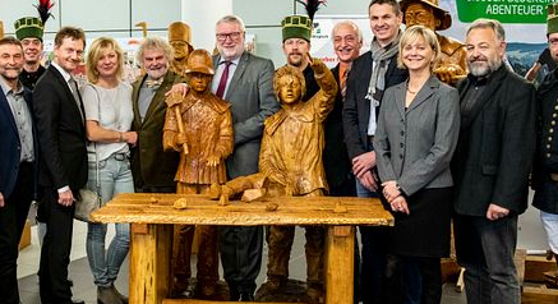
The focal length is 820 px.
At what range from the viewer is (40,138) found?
180 inches

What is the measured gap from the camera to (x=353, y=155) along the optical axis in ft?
15.0

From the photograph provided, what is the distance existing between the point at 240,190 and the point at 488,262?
1.30 metres

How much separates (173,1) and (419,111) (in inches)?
325

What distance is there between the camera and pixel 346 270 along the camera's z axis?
403 centimetres

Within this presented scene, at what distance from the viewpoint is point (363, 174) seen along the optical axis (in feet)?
14.6

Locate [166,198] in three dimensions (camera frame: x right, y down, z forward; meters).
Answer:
(-0.60, 0.25, 4.33)

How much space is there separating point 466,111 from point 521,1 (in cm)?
414

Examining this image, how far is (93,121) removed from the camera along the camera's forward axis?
15.8ft

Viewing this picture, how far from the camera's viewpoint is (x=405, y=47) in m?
4.06

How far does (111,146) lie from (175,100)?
562 mm

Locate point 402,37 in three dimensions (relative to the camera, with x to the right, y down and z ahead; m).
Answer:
(0.60, -0.56, 4.09)

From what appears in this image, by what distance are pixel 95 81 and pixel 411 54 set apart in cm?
196

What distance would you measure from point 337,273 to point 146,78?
1898 millimetres

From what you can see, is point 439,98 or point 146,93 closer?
point 439,98

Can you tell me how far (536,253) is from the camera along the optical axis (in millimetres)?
6604

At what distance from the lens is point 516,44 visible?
26.7ft

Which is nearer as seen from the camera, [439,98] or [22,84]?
[439,98]

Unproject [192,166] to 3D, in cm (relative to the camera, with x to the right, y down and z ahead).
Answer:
(-50, 8, 469)

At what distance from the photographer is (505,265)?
416cm

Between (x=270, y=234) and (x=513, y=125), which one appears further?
(x=270, y=234)
